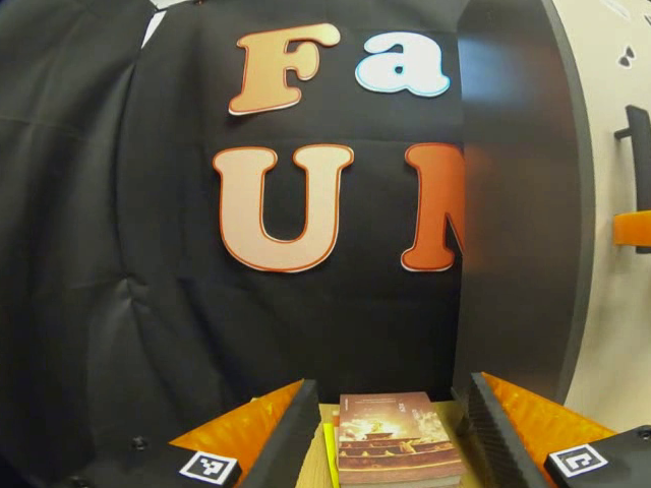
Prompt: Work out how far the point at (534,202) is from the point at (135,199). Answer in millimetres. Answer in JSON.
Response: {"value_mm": 801}

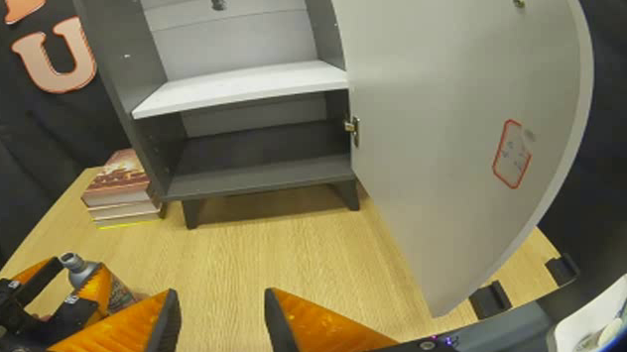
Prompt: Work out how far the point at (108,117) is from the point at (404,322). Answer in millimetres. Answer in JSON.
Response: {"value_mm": 1155}

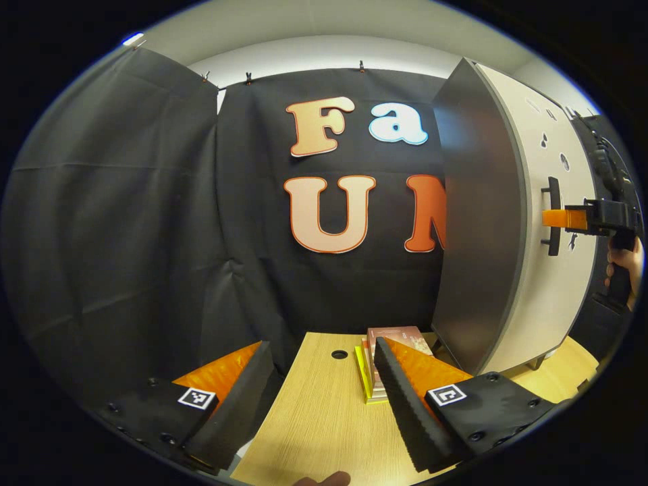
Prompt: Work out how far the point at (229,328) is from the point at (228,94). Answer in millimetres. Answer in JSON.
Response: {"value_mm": 1218}

